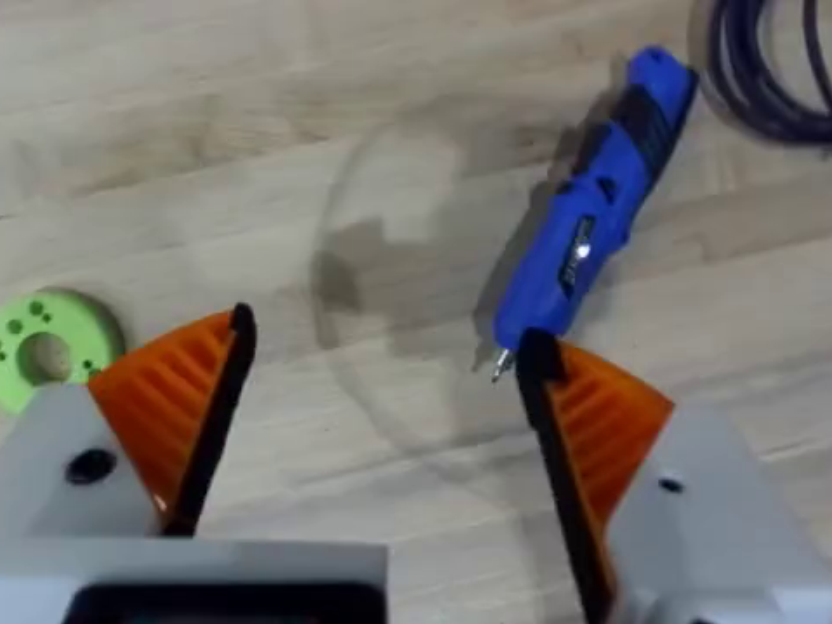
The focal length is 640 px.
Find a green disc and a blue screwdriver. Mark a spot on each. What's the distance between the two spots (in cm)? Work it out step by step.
Green disc: at (51, 312), depth ≈ 41.1 cm
Blue screwdriver: at (600, 197), depth ≈ 37.9 cm
Offset across the image ≈ 35.0 cm
Depth offset = 41.1 - 37.9 = 3.2 cm
Distance = sqrt(offset across the image^2 + depth offset^2) = sqrt(35.0^2 + 3.2^2) = 35.1 cm
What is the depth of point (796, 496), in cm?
43.9
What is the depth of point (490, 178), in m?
0.417
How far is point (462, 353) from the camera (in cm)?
43.1
